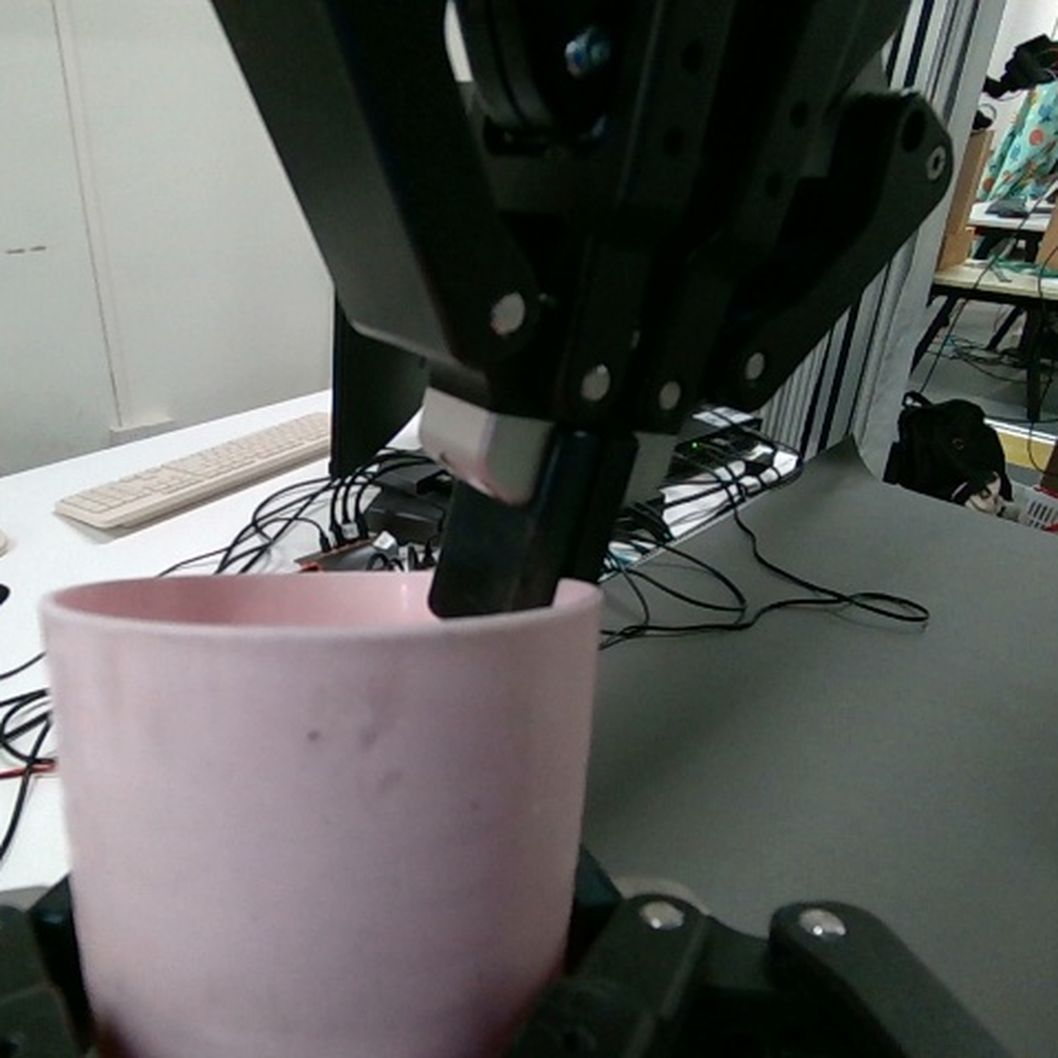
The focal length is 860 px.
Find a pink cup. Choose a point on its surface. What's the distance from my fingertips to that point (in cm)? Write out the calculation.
Where the fingertips would meet: at (352, 861), depth ≈ 16.4 cm
Pink cup: at (322, 781), depth ≈ 7.9 cm
Ahead = object depth - fingertip depth = 7.9 - 16.4 = -8.5 cm
Right of the fingertips ≈ 0.3 cm
Down from the fingertips ≈ -4.0 cm
Total distance = sqrt(ahead^2 + right^2 + down^2) = sqrt((-8.5)^2 + 0.3^2 + (-4.0)^2) = 9.4 cm
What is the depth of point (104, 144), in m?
2.05
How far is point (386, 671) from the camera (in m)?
0.08
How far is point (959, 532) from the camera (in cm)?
96.9
